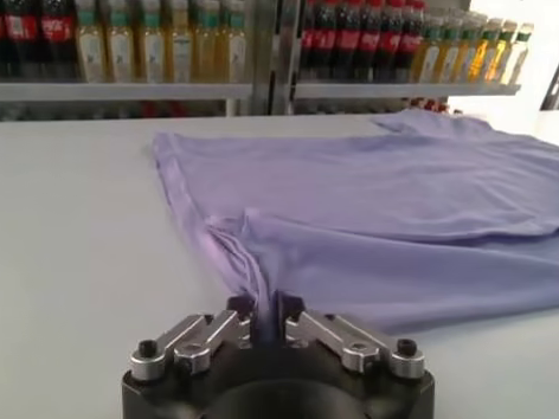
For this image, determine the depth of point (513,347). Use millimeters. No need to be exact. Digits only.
234
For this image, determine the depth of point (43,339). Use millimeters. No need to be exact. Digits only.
192
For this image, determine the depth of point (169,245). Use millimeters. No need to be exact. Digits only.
277
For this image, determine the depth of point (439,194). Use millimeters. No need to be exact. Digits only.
398
